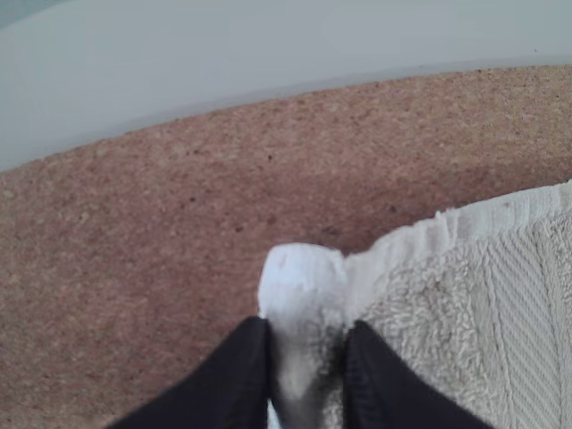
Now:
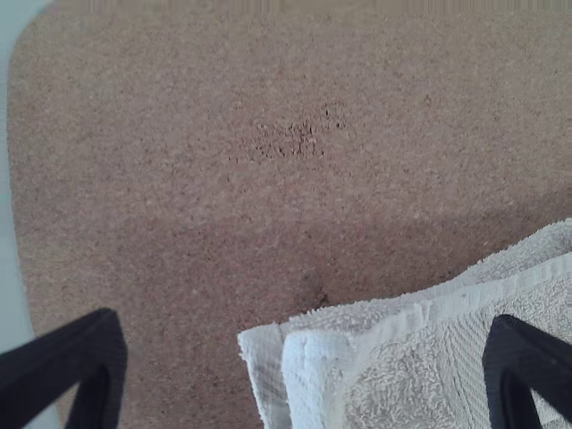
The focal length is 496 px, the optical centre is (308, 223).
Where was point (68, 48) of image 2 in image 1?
[9, 335]
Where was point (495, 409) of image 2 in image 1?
on the gripper
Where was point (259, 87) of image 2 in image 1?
out of view
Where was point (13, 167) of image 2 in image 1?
out of view
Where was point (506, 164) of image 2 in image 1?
out of view
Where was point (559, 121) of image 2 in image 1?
out of view
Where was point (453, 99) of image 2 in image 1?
out of view
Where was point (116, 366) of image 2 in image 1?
on the gripper
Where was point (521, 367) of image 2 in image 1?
on the gripper
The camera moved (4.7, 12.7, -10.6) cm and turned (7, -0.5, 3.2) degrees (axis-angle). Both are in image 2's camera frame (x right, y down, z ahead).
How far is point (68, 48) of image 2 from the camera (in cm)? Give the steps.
In image 1: (9, 335)
Lens distortion: too large to triangulate
Estimated depth ≈ 19.8 cm
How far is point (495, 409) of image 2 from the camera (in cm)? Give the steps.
In image 1: it moves with the camera, so can't triangulate
Estimated depth ≈ 8.3 cm
